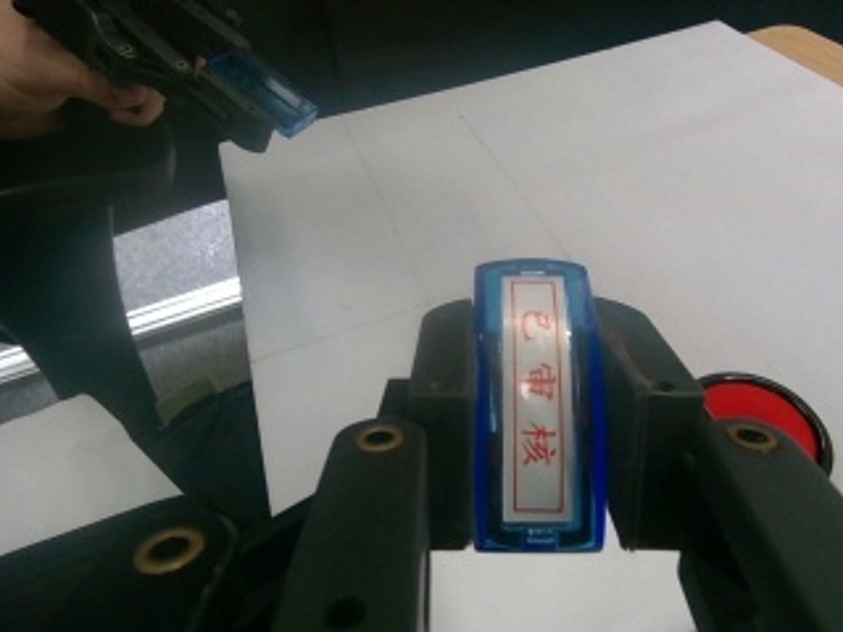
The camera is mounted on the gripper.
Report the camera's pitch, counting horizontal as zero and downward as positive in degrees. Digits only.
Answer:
47
